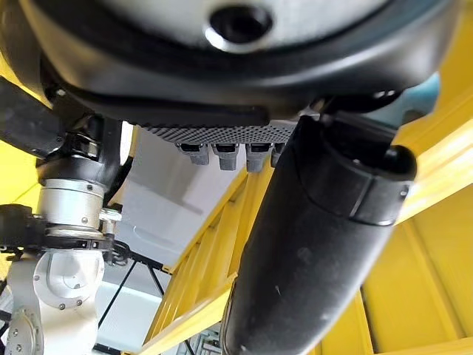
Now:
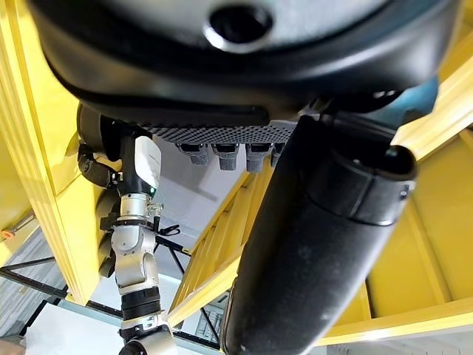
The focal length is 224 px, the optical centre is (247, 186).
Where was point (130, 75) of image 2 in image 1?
on the gripper
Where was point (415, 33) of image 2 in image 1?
on the gripper
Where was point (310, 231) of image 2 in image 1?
on the gripper
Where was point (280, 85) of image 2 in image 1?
on the gripper
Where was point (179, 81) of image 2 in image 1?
on the gripper
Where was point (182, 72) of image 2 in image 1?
on the gripper
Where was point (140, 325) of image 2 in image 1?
out of view
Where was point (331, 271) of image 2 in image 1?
on the gripper
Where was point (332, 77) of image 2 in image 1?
on the gripper
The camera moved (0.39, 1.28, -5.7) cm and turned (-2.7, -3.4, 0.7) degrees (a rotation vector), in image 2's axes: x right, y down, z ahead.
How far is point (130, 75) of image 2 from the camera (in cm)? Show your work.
Match in image 1: it moves with the camera, so can't triangulate
Depth by eye ~ 4.9 cm
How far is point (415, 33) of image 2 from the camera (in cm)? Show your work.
Match in image 1: it moves with the camera, so can't triangulate
Depth by eye ~ 4.0 cm
